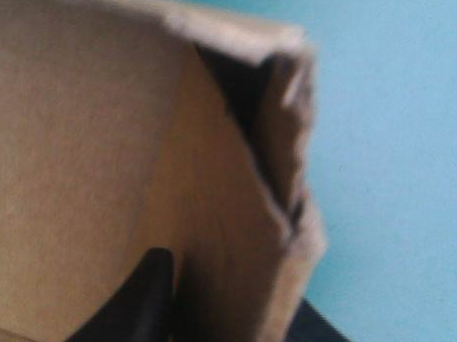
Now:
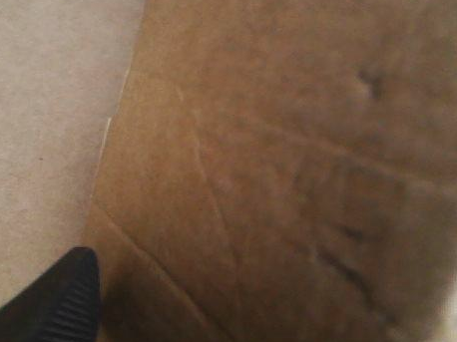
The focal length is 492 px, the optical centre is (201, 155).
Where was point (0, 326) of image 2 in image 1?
on the gripper
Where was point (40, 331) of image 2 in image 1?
on the gripper
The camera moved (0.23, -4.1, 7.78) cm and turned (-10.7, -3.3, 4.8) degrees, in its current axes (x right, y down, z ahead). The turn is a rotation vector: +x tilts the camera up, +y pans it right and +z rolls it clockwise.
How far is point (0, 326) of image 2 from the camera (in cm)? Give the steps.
Match in image 1: it moves with the camera, so can't triangulate
Depth: about 8.2 cm
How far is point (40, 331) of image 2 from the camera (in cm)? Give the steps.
Match in image 1: it moves with the camera, so can't triangulate
Depth: about 8.3 cm
